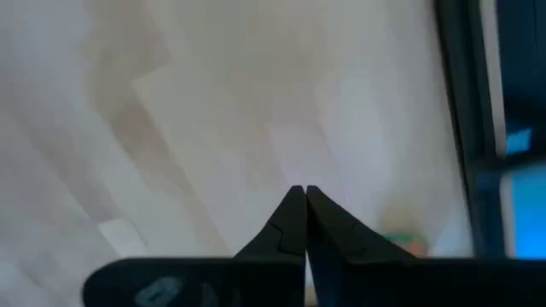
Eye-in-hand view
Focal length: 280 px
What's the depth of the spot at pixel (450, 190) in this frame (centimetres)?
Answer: It's roughly 24.4 cm from the lens.
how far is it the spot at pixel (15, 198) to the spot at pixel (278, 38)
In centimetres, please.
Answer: The distance is about 35.3 cm.
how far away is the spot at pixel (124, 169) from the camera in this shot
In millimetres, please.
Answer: Roughly 282 mm from the viewpoint.
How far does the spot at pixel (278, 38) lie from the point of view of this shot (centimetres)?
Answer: Somewhere near 21.1 cm.
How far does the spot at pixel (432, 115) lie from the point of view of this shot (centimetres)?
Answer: Roughly 21.9 cm from the viewpoint.
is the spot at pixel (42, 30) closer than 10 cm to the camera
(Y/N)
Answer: N
